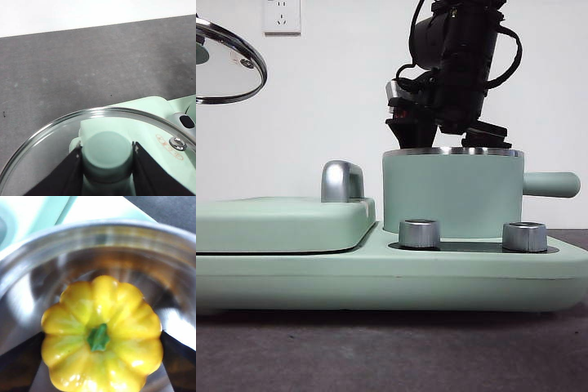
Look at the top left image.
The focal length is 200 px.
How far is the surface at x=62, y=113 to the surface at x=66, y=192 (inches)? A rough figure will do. 14 inches
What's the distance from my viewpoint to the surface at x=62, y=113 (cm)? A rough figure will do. 44 centimetres
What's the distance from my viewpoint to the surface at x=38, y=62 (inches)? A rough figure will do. 21 inches
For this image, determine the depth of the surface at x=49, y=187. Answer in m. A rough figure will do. 0.08 metres
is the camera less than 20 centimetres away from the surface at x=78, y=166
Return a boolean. True
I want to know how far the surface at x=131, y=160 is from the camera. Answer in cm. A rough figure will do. 10 centimetres
